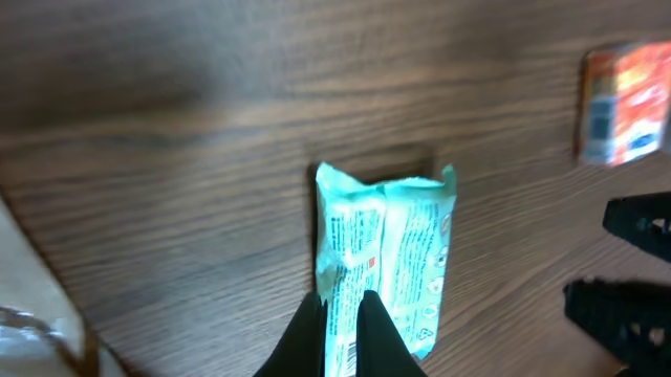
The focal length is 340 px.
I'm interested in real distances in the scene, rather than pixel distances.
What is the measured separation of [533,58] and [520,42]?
0.050 ft

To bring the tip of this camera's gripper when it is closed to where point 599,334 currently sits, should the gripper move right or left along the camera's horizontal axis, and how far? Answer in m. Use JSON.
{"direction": "right", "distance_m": 0.082}

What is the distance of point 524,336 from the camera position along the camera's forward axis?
285 mm

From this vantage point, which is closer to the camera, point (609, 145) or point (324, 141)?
point (324, 141)

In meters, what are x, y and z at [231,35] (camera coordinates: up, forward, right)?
(0.061, 0.134, -0.042)

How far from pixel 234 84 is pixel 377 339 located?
11.5 cm

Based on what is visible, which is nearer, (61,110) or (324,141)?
(61,110)

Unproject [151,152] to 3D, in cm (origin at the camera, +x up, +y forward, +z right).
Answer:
(1.5, 13.4, -7.3)

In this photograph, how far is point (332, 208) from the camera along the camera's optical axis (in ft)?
0.50

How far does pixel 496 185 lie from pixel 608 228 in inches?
3.07

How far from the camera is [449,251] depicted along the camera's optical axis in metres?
0.22

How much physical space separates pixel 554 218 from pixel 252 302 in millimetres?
227

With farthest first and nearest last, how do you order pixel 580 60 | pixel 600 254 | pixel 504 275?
pixel 600 254 → pixel 504 275 → pixel 580 60

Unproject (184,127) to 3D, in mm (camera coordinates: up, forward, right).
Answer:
(25, 136, -61)

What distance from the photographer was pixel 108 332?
14.5 cm

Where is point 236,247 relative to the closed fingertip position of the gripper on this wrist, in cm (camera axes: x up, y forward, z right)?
(0.7, 6.4, -4.6)

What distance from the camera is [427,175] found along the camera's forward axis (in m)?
0.19

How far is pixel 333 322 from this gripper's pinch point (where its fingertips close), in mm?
84

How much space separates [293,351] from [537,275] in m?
0.27

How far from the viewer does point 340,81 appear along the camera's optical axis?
15.8 cm

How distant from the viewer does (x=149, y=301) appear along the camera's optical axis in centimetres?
14.9

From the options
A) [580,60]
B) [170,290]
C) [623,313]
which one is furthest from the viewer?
[580,60]

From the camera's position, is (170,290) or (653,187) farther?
(653,187)

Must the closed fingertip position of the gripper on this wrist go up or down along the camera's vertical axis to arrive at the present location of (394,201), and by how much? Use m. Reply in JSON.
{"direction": "up", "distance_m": 0.028}

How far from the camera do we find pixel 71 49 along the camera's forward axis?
0.12 m

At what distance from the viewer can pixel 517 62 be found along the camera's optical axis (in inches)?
7.86

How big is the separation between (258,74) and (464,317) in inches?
8.41
